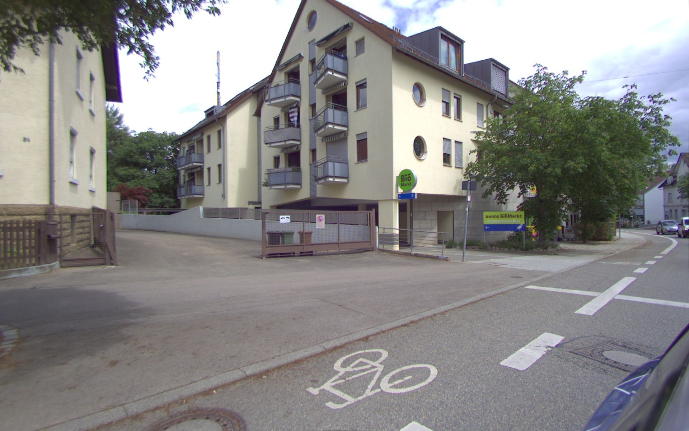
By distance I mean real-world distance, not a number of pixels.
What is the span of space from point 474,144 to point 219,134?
20161 millimetres

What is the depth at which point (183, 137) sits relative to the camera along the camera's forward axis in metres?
36.1

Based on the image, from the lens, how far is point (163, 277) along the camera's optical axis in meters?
8.90

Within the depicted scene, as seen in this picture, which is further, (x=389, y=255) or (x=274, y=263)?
(x=389, y=255)

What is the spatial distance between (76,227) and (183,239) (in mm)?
5980

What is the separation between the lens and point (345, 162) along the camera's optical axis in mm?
19547

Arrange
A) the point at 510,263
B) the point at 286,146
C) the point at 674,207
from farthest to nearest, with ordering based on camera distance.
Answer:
the point at 674,207, the point at 286,146, the point at 510,263

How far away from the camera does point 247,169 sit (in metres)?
29.4

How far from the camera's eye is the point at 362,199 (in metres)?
22.9

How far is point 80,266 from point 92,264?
420 millimetres

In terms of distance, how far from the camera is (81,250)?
12.7 m

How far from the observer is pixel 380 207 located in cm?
1811

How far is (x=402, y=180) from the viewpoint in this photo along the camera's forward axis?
17.2m

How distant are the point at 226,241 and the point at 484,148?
593 inches

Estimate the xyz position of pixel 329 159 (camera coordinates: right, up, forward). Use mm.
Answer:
(-626, 2943, 21140)

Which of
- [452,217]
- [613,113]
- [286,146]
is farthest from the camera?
[286,146]

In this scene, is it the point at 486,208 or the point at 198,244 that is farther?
the point at 486,208

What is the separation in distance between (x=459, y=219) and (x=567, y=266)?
1032 centimetres

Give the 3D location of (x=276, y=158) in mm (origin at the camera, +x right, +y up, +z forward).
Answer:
(-4678, 3711, 26160)

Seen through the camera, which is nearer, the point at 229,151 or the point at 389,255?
the point at 389,255

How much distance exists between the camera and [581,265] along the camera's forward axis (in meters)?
12.0

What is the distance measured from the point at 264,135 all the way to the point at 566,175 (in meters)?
17.6

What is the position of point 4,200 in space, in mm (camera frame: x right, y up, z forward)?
(-8967, 279, 9509)
